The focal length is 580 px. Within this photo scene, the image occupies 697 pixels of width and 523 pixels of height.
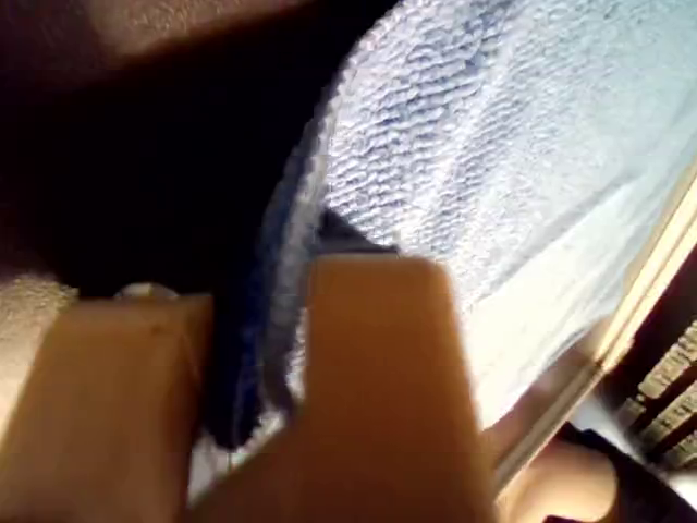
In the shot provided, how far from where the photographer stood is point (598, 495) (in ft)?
2.619

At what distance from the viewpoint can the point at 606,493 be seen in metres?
0.803
